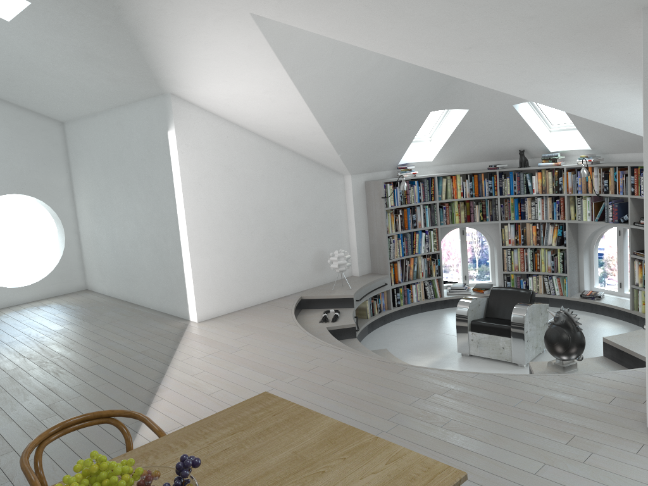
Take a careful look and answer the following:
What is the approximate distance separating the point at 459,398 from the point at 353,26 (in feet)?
9.00

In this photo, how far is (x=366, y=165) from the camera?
7.92 meters

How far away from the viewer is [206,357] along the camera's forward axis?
17.4 feet

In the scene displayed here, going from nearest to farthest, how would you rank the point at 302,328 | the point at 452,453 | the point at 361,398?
1. the point at 452,453
2. the point at 361,398
3. the point at 302,328

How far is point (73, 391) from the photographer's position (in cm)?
475

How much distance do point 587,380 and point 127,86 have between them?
5.37 meters

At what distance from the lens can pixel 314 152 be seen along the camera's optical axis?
7.26 m

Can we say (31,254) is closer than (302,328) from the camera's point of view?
No

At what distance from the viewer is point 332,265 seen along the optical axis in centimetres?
739

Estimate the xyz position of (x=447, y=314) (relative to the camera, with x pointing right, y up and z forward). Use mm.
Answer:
(1824, -1307, 8271)

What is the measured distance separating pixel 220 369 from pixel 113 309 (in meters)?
3.15

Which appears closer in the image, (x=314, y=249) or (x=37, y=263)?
(x=314, y=249)

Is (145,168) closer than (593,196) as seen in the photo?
Yes

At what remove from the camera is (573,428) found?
11.4 ft

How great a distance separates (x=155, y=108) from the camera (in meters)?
6.45

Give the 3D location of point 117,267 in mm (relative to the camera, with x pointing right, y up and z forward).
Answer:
(-2918, -582, 7921)

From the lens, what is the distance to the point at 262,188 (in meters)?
7.07

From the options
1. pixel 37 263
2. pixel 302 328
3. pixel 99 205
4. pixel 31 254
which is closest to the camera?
pixel 302 328

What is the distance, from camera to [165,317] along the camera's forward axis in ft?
22.4

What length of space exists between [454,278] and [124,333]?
2056cm

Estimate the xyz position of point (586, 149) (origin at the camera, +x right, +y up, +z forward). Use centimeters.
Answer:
(362, 107, 775)

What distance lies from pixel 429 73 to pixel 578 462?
14.4 feet

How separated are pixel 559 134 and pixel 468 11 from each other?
16.8 ft
